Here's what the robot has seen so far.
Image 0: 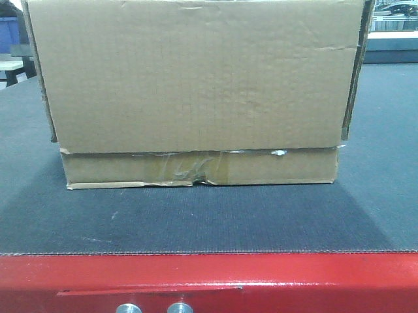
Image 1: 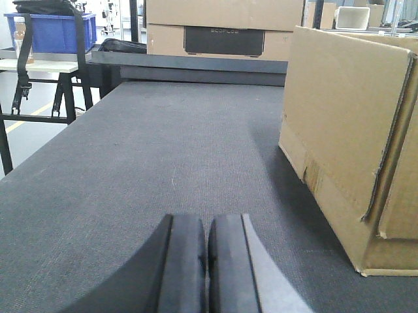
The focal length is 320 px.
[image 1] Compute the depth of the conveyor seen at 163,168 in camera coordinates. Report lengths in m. About 0.475 metres
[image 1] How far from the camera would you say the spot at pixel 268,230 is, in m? About 0.352 metres
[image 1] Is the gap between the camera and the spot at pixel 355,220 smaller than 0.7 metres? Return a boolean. True
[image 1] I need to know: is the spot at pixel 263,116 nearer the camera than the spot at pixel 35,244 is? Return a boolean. False
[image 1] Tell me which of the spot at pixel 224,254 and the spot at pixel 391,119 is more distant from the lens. The spot at pixel 391,119
